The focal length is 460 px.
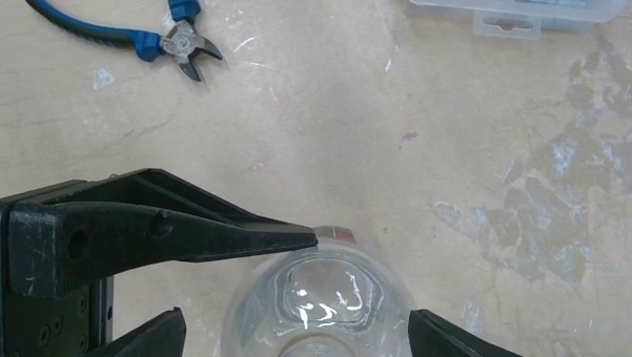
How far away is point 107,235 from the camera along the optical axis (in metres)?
0.123

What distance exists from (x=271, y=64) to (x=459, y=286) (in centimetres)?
21.2

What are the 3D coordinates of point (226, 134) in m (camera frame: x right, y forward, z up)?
(-0.067, 0.340, 0.032)

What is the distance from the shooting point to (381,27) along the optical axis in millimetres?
338

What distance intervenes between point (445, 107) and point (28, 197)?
28.2 centimetres

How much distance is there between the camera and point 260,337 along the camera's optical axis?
0.628 feet

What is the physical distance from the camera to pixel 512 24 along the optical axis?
0.318 metres

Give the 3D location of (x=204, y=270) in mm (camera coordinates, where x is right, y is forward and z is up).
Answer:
(-84, 337, -69)

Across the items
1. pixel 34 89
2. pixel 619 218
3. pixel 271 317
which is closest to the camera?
pixel 271 317

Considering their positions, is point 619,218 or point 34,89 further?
point 34,89

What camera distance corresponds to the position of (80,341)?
5.84 inches

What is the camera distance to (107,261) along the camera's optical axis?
0.124 metres

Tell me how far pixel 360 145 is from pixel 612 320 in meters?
0.220

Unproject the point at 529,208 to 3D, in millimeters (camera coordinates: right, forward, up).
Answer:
(152, 328, -22)

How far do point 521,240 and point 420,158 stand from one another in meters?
0.093

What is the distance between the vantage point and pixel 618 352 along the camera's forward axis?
322mm

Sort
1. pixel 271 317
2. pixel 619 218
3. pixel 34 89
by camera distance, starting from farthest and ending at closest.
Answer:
1. pixel 34 89
2. pixel 619 218
3. pixel 271 317

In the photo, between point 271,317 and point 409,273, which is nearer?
point 271,317

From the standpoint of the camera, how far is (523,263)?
0.327 metres

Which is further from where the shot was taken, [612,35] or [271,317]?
[612,35]

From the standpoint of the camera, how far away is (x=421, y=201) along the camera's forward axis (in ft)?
1.090

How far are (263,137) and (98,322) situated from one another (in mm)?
190

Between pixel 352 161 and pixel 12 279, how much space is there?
0.834ft
